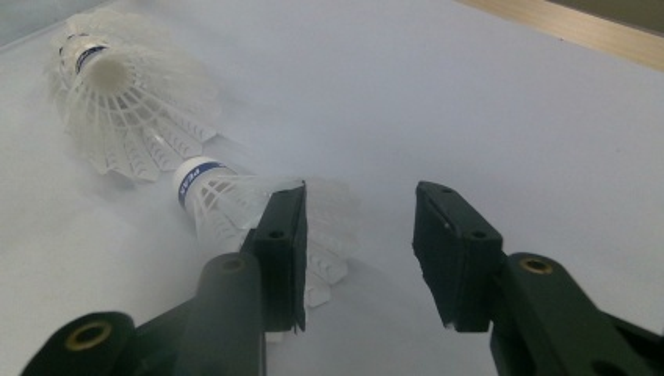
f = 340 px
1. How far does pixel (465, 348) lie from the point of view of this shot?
about 12.9cm
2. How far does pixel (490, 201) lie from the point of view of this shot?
about 16.8cm
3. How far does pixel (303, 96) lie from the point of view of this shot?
about 20.4cm
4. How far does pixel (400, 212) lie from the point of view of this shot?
about 16.2cm
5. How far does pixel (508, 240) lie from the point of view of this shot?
about 15.6cm
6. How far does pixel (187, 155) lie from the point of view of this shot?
about 17.4cm
